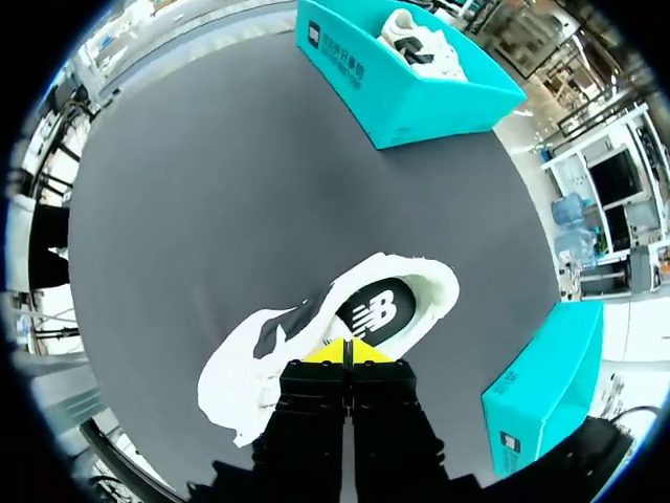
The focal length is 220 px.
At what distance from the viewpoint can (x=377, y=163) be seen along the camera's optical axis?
0.284 m

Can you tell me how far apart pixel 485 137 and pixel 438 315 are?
1.340ft

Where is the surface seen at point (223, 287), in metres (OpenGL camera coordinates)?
(-0.148, -0.035, -0.226)

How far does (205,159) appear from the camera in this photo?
0.793 ft

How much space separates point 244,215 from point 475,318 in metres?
0.348

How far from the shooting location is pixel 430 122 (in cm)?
24.9

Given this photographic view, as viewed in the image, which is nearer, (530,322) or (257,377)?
(257,377)

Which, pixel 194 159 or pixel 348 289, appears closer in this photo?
pixel 348 289

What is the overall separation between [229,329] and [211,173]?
205 mm

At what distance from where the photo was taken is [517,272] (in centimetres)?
31.1

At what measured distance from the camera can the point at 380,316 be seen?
0.212m

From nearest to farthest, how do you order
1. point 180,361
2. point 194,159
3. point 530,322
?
point 180,361
point 194,159
point 530,322

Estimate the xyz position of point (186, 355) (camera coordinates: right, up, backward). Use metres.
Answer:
(-0.206, -0.124, -0.202)

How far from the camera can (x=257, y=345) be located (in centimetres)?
18.0

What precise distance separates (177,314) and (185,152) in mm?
236

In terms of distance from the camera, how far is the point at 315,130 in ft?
0.906

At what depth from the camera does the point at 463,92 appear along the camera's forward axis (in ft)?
0.616
